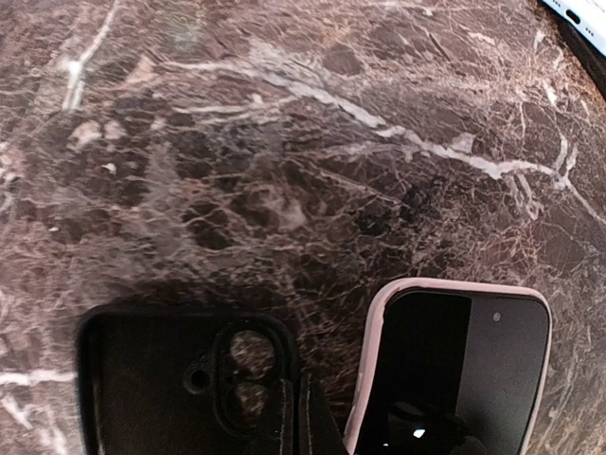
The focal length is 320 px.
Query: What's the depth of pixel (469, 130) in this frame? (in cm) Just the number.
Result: 11.7
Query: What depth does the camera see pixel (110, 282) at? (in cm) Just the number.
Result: 10.5
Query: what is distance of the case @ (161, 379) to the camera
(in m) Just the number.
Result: 0.095
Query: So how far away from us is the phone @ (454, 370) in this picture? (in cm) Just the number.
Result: 9.2
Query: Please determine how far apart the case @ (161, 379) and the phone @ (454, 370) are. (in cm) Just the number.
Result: 9.8
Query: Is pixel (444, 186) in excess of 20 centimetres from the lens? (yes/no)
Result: no
